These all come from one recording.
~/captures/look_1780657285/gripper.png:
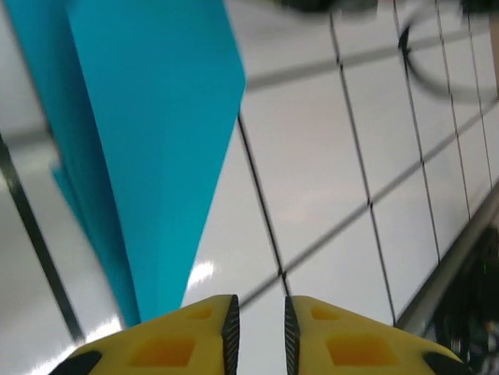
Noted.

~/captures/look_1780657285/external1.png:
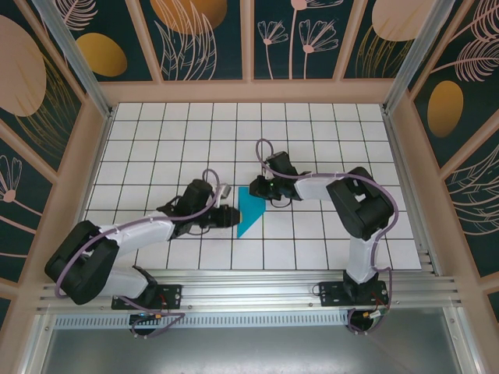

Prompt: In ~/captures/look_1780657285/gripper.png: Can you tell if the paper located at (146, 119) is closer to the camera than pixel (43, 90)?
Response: Nope.

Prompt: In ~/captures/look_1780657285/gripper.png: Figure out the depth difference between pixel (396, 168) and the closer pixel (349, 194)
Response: Estimated 48 millimetres.

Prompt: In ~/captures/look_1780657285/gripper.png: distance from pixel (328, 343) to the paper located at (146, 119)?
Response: They're about 112 millimetres apart.

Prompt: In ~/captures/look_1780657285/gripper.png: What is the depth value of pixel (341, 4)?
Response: Roughly 102 millimetres from the viewpoint.

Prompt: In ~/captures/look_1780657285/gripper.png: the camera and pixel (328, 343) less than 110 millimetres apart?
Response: Yep.

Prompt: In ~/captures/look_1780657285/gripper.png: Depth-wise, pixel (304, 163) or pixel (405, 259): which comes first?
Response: Pixel (304, 163) is closest.

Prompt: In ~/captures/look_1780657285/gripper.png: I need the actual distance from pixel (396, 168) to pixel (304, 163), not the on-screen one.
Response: 117 millimetres or so.

